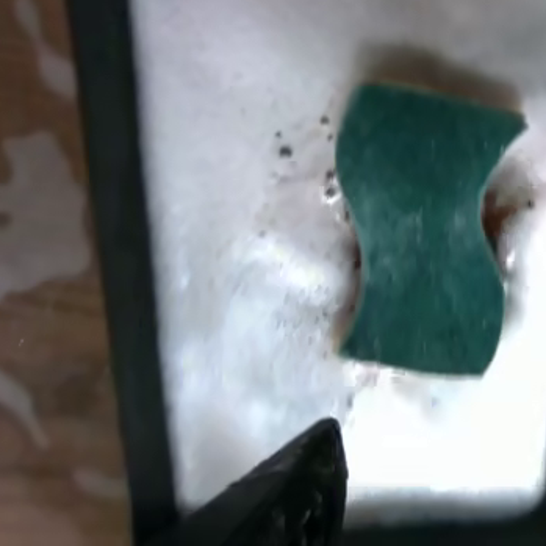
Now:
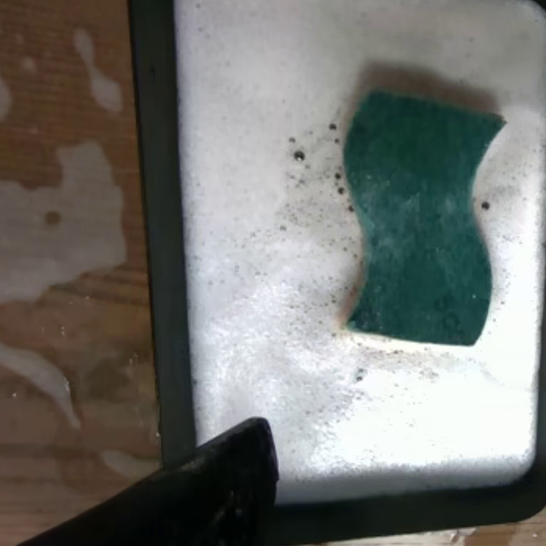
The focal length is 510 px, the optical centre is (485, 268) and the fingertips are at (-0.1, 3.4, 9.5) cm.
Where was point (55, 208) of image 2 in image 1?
[5, 208]
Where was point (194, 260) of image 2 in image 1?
[165, 272]
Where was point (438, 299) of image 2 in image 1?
[444, 328]
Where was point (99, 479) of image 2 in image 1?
[73, 499]
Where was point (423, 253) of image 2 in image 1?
[427, 276]
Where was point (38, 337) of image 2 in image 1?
out of view
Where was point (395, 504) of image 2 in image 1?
[388, 533]
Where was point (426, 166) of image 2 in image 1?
[431, 176]
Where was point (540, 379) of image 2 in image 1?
out of view
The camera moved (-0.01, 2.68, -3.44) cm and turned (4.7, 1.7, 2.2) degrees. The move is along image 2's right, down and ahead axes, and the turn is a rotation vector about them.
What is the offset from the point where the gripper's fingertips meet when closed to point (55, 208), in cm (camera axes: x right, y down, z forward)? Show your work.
Match in image 1: (5, 208)
Lens distortion: small
Without the rotation = (5, 208) rotated by (-4.7, -1.7, -2.2) degrees = (-23, 268)
Shift in x = -23 - 55 = -78 px
Pixels from centre = -23 - 485 = -508 px
Depth = (focal length · move right - pixels from centre · move ahead) / shift = (510 · (-0.01) - (-508) · (-3.44)) / (-78) = (-5.1 - 1747.52) / (-78) = -1752.62 / (-78) = 22.5 cm
Right of the camera ≈ -19.2 cm
Down from the camera ≈ -2.7 cm
Offset = (right, down, depth) - fingertips = (-19.2, -2.7, 22.5) - (-0.1, 3.4, 9.5) = (-19.1, -6.1, 13.0) cm
Between the fingers? no
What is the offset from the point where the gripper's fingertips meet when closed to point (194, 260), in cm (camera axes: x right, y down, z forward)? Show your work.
Match in image 1: (165, 272)
Lens distortion: small
Without the rotation = (165, 272) rotated by (-4.7, -1.7, -2.2) degrees = (143, 327)
Shift in y = 327 - 260 = 67 px
Pixels from centre = 327 - 268 = 59 px
Depth = (focal length · move down - pixels from centre · move ahead) / shift = (510 · 2.68 - 59 · (-3.44)) / 67 = (1366.8 - (-202.96)) / 67 = 1569.76 / 67 = 23.4 cm
Right of the camera ≈ -13.5 cm
Down from the camera ≈ -0.4 cm
Offset = (right, down, depth) - fingertips = (-13.5, -0.4, 23.4) - (-0.1, 3.4, 9.5) = (-13.4, -3.8, 13.9) cm
Between the fingers? no
